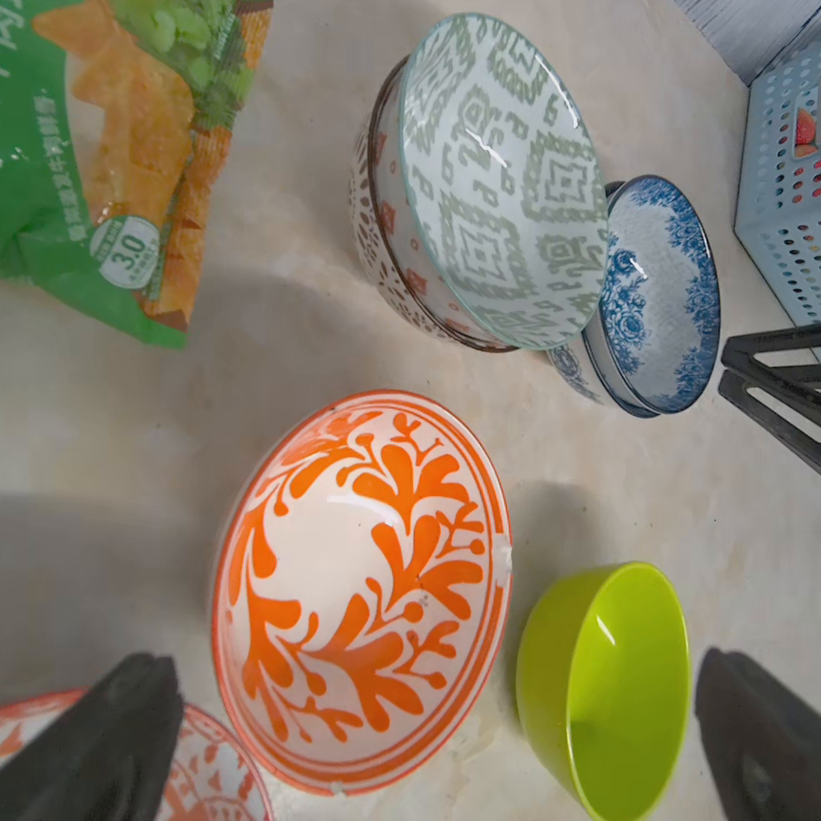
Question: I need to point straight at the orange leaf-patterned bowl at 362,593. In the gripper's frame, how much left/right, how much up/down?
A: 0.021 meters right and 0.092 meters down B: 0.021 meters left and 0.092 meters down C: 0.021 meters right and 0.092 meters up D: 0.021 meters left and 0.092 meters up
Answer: B

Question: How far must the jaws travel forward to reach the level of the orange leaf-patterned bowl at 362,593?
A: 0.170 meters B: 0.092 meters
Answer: B

